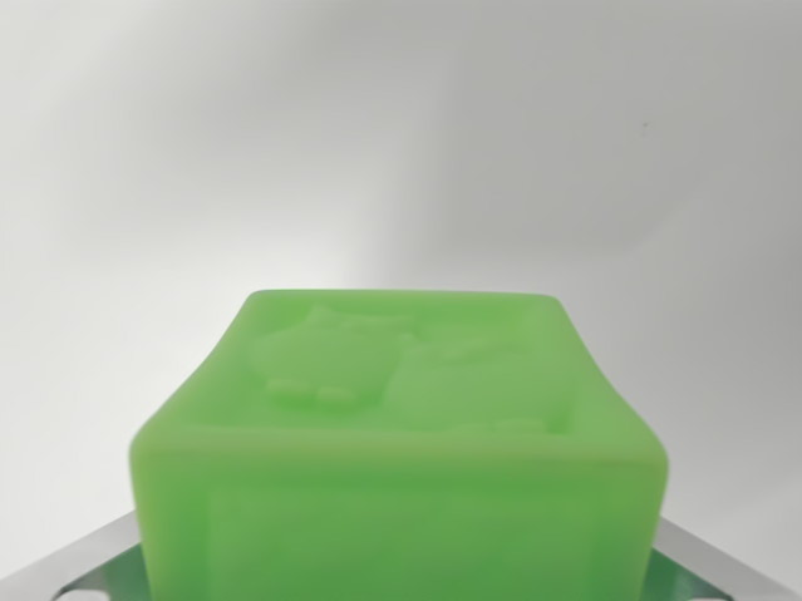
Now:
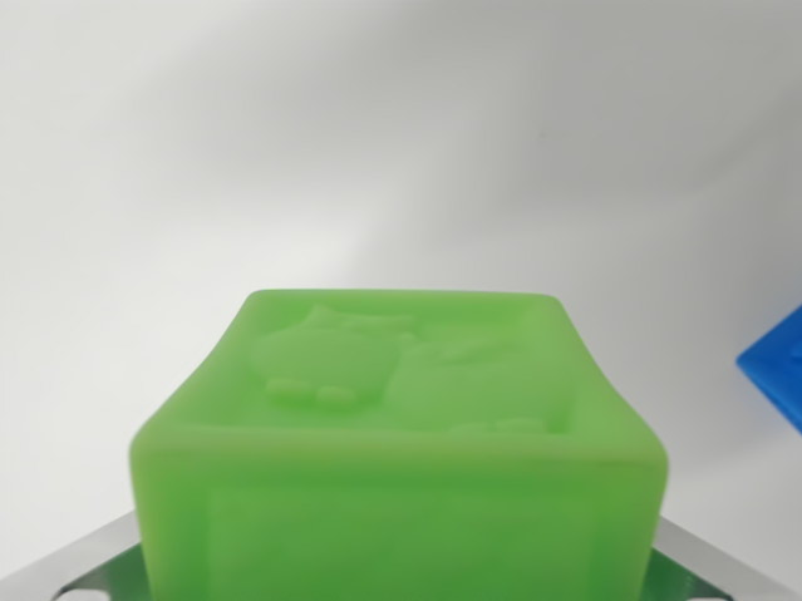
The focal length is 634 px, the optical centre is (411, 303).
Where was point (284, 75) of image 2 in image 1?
[329, 96]
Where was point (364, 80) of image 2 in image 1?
[423, 87]
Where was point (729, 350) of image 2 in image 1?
out of view
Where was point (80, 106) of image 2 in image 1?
[103, 166]
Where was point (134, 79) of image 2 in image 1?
[159, 127]
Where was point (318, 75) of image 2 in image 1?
[368, 90]
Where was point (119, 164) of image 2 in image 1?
[155, 227]
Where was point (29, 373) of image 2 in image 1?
[86, 472]
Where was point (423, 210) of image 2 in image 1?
[509, 227]
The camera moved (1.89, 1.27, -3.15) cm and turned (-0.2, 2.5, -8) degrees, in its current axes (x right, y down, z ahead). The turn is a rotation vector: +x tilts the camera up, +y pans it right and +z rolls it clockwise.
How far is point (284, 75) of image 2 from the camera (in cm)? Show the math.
Same point in image 1: (329, 96)
Lens distortion: small
Corrected for the turn = (329, 96) rotated by (0.2, -2.5, 8) degrees = (331, 81)
Disparity in x = 331 - 284 = 47 px
Pixels from centre = 331 - 411 = -80 px
Depth = (focal length × move right - pixels from centre × move ahead) / disparity = (634 × 1.89 - (-80) × (-3.15)) / 47 = (1198.26 - 252) / 47 = 946.26 / 47 = 20.1 cm
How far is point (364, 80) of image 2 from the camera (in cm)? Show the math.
Same point in image 1: (423, 87)
Lens distortion: small
Corrected for the turn = (423, 87) rotated by (0.2, -2.5, 8) degrees = (426, 87)
Disparity in x = 426 - 364 = 62 px
Pixels from centre = 426 - 411 = 15 px
Depth = (focal length × move right - pixels from centre × move ahead) / disparity = (634 × 1.89 - 15 × (-3.15)) / 62 = (1198.26 - (-47.25)) / 62 = 1245.51 / 62 = 20.1 cm
